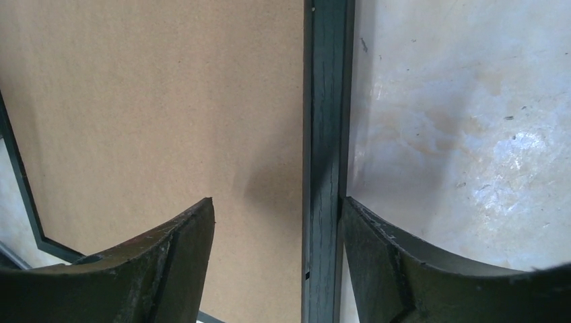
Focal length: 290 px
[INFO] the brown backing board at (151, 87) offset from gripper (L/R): Left 3.1 in
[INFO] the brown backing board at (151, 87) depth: 7.2 in
